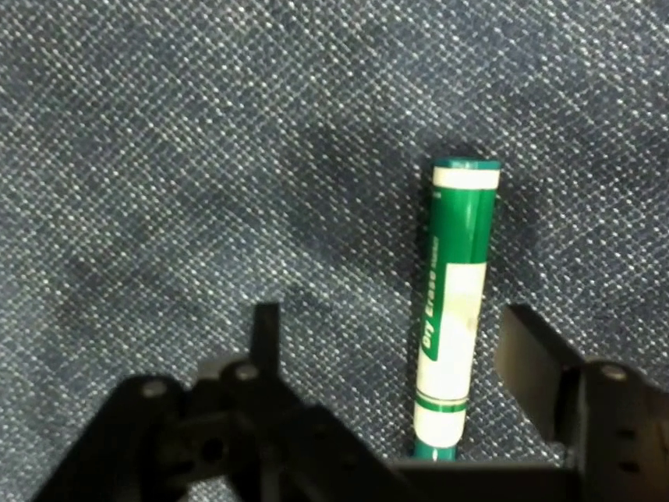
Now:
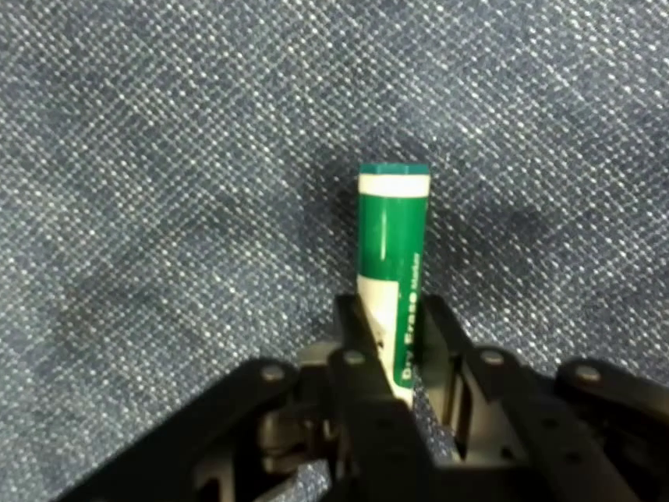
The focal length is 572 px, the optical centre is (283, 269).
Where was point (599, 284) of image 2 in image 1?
[609, 296]
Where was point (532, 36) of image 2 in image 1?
[544, 63]
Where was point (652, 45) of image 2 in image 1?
[657, 70]
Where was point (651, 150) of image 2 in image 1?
[658, 169]
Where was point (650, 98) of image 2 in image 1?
[657, 121]
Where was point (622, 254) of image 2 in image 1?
[631, 268]
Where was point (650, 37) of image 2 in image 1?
[655, 62]
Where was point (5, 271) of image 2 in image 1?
[40, 292]
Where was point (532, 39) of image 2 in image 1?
[544, 66]
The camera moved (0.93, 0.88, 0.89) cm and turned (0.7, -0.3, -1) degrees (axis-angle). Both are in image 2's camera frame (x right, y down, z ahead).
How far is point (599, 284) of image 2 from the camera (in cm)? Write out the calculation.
Same point in image 1: (609, 296)
Lens distortion: small
With the camera's turn undone = (609, 296) rotated by (-0.7, 0.3, 1) degrees = (613, 309)
Disparity in y = 309 − 284 = 25 px
Pixels from centre = 309 − 269 = 40 px
Depth = (focal length × move down − pixels from centre × move ahead) ÷ disparity = (572 × 0.88 − 40 × 0.89) ÷ 25 = (503.36 − 35.6) ÷ 25 = 467.76 ÷ 25 = 18.7 cm
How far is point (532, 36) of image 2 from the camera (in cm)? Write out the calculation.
Same point in image 1: (544, 63)
Lens distortion: small
With the camera's turn undone = (544, 63) rotated by (-0.7, 0.3, 1) degrees = (550, 75)
Disparity in y = 75 − 36 = 39 px
Pixels from centre = 75 − 269 = -194 px
Depth = (focal length × move down − pixels from centre × move ahead) ÷ disparity = (572 × 0.88 − (-194) × 0.89) ÷ 39 = (503.36 − (-172.66)) ÷ 39 = 676.02 ÷ 39 = 17.3 cm
